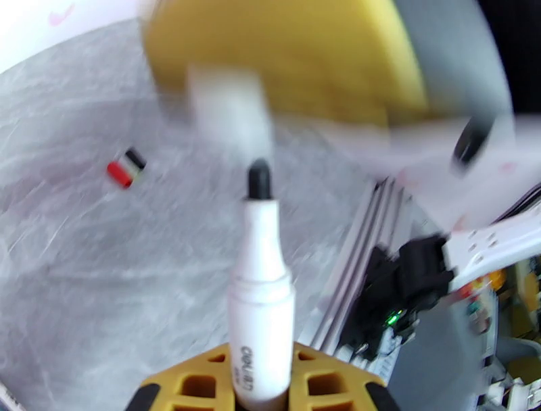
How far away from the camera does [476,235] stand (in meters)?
0.267

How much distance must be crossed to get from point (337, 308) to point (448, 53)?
38.7cm

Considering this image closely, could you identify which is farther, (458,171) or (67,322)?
(458,171)

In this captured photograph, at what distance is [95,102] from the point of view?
1.177ft

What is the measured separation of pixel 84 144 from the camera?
0.320 m

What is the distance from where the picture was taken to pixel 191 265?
31.4 cm

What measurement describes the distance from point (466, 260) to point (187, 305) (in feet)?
1.059

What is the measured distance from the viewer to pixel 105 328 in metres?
0.235

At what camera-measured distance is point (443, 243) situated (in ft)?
0.958

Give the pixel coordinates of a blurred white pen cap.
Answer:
(230, 111)

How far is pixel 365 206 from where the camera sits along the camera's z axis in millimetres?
510

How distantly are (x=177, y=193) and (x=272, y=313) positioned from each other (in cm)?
32.3

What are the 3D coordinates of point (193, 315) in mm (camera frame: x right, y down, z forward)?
(-78, 110, 286)

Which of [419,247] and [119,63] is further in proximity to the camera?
[119,63]

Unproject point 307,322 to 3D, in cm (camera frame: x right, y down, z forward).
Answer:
(5.4, 13.8, 34.1)

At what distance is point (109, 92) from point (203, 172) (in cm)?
22.1

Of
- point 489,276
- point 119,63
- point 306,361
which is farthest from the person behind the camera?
point 489,276

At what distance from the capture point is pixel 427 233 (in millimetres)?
575
